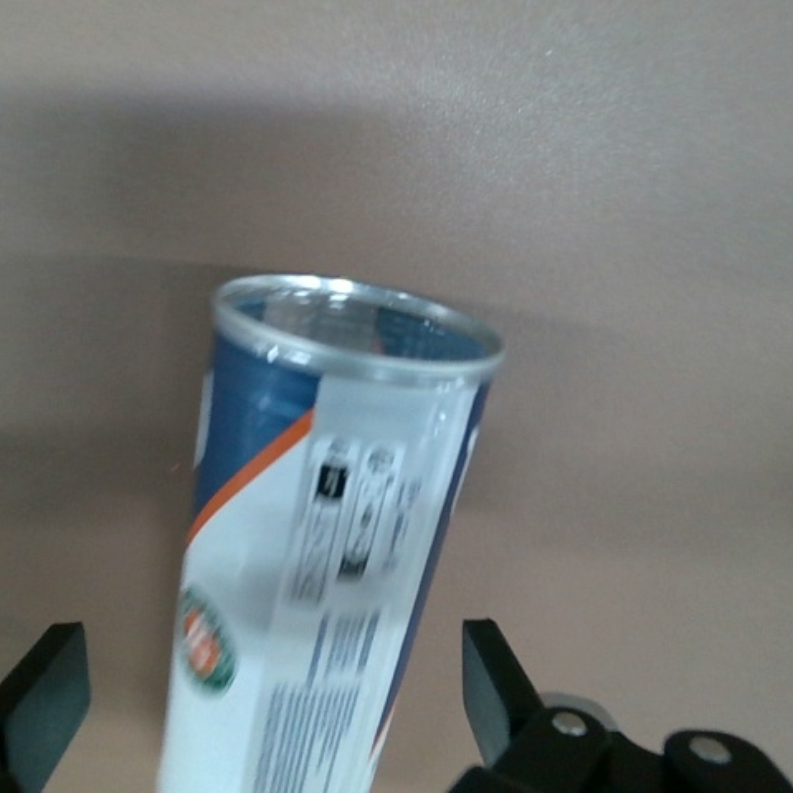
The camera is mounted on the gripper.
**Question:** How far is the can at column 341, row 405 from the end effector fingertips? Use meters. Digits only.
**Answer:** 0.066

